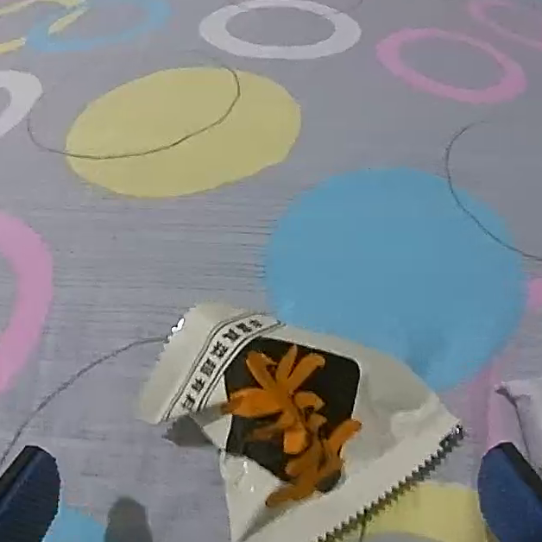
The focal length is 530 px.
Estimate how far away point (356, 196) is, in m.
0.212
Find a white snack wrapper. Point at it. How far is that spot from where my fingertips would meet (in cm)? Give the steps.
Where the fingertips would meet: pixel (266, 438), depth ≈ 13.1 cm
White snack wrapper: pixel (362, 427), depth ≈ 14.1 cm
Ahead = object depth − fingertip depth = 14.1 − 13.1 = 1.0 cm
Right of the fingertips ≈ 2.6 cm
Down from the fingertips ≈ 0.0 cm
Total distance = √(ahead² + right² + down²) = √(1.0² + 2.6² + 0.0²) = 2.8 cm
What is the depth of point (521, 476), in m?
0.092
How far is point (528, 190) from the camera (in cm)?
22.4
